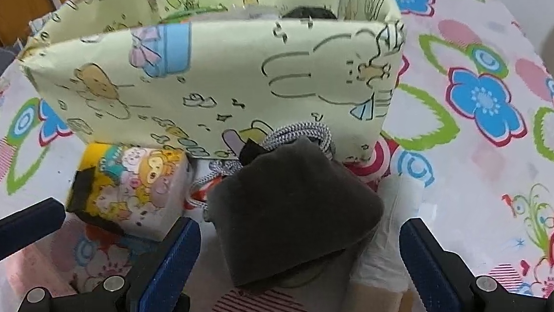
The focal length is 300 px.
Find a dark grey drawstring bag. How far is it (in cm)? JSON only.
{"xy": [292, 218], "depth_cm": 11.7}
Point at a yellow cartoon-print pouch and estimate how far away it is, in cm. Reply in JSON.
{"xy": [132, 194], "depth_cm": 14.4}
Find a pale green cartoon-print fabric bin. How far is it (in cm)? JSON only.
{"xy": [224, 82], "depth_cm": 12.1}
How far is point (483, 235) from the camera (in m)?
0.152
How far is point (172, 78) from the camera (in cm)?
11.6
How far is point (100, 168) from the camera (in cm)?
15.0
